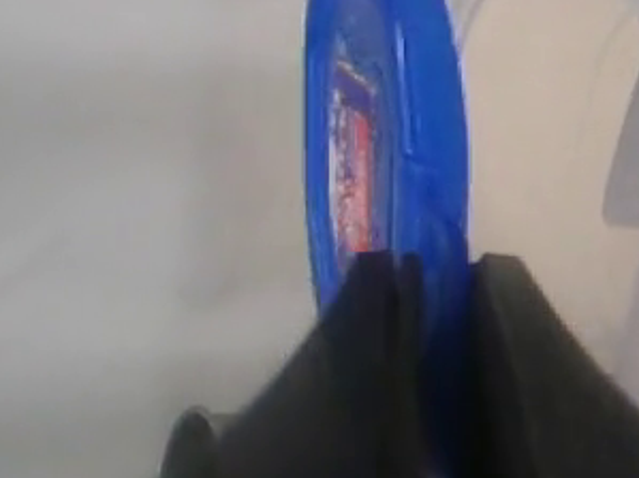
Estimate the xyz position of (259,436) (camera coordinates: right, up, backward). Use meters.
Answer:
(-0.004, -0.014, -0.082)

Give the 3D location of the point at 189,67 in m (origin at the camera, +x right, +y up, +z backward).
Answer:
(-0.062, 0.082, -0.506)

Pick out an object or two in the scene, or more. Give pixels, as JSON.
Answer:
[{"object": "blue lid", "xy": [396, 65]}]

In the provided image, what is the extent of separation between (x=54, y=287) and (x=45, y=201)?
0.04 meters

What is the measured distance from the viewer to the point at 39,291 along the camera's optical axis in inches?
19.89

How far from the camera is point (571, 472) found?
74 millimetres

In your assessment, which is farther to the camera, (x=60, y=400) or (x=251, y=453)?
(x=60, y=400)

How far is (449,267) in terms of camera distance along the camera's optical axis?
11.5 centimetres

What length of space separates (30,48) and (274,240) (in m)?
0.15

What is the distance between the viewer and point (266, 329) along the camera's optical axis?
547 millimetres

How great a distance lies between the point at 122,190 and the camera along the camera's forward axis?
1.668 feet

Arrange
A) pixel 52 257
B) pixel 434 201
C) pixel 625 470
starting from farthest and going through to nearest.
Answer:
pixel 52 257
pixel 434 201
pixel 625 470

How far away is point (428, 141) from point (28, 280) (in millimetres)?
411

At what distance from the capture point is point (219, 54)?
50.9 cm

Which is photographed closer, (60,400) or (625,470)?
(625,470)

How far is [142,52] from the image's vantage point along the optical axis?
0.50 metres

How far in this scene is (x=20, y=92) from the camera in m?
0.48

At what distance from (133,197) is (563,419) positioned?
0.44 metres
